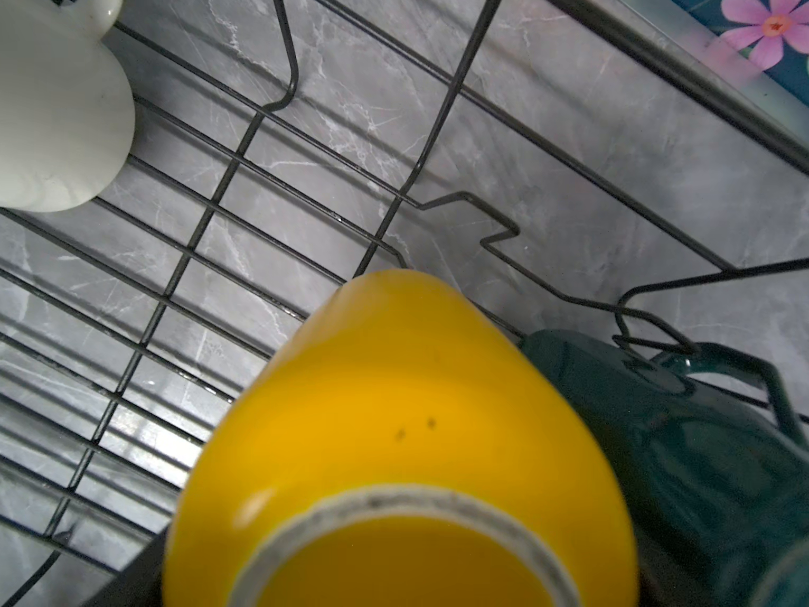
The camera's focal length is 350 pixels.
**Along the hand's own axes, what displacement gets it to the white mug at pixel (0,97)? Tell me briefly.**
124 millimeters left, 86 millimeters up and 61 millimeters forward in the gripper frame.

**Give the distance from the end effector fingertips to the yellow mug at pixel (402,473). Tell me briefly.**
Close to 48 millimeters.

**How far away does the dark green mug at pixel (754,531) sit from the point where this was shot? Tell me briefly.**
Somewhere near 77 millimeters.

**How far laterally do the gripper fingers have to travel to be aligned with the dark green mug at pixel (754,531)? Tell me briefly.**
79 millimeters right, more or less.

